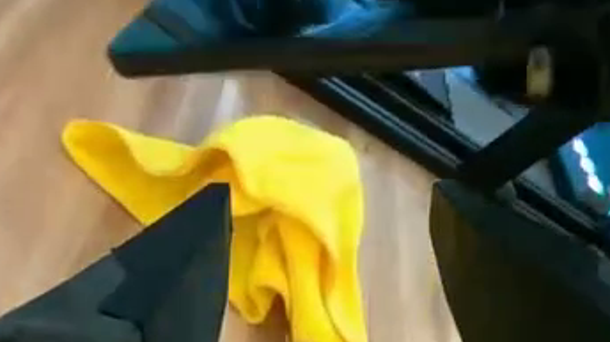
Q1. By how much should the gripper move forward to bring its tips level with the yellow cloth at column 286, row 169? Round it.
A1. roughly 0.21 m

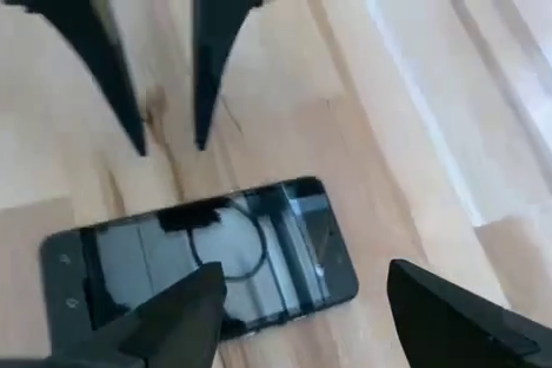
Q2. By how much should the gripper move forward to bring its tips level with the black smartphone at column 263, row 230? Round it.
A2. roughly 0.09 m

